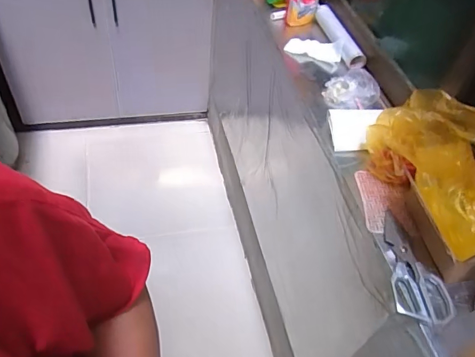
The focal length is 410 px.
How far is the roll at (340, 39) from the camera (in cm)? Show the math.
Edges: (319, 5), (362, 67)
Real size ≈ 19.5 cm
Apparent size = √((362 − 319)² + (67 − 5)²) = 75 px
Depth = focal length × real size / apparent size = 410 × 19.5 / 75 = 106.6 cm
